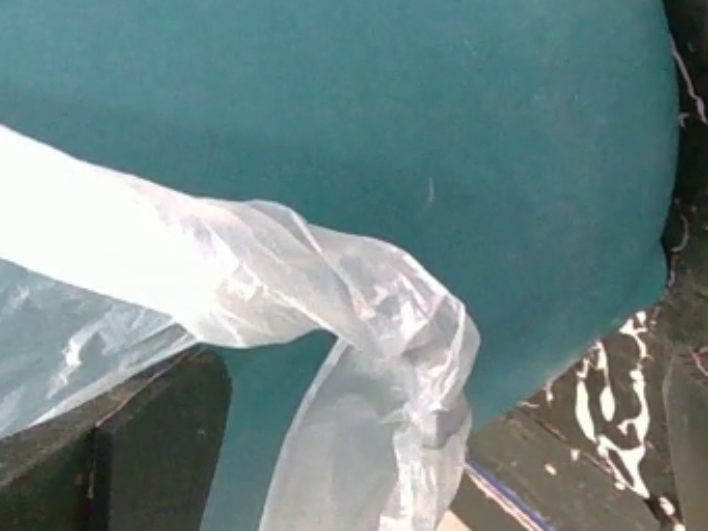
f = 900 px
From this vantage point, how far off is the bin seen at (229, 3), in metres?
It's 0.156 m away.
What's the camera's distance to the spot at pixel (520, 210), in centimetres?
Around 18.9 cm.
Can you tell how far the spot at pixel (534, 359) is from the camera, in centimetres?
Roughly 21.6 cm from the viewpoint.
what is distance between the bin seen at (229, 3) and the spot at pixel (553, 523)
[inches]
Around 12.8 in, point to point.
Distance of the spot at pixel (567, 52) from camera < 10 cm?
nope
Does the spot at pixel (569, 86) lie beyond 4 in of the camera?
yep
